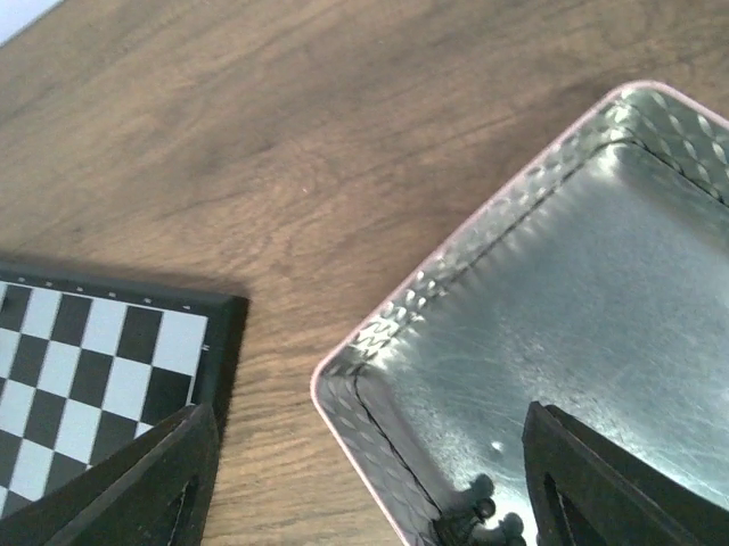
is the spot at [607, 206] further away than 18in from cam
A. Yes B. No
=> B.
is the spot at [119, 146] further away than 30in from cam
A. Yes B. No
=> B.
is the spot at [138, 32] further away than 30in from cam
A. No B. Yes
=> A.
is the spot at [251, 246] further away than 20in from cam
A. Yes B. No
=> B.
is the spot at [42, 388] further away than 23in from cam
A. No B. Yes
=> A.
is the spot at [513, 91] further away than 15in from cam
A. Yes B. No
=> B.
